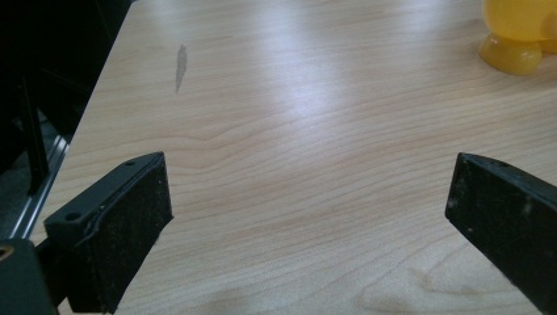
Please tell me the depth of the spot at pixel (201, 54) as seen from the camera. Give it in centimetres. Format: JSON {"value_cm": 30.0}
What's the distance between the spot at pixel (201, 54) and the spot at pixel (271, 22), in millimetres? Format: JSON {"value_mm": 102}
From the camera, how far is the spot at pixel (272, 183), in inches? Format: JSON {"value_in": 6.8}
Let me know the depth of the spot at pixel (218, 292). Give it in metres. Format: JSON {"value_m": 0.130}
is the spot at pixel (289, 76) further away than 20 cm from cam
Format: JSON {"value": true}
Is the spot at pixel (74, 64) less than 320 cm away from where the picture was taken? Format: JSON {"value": true}
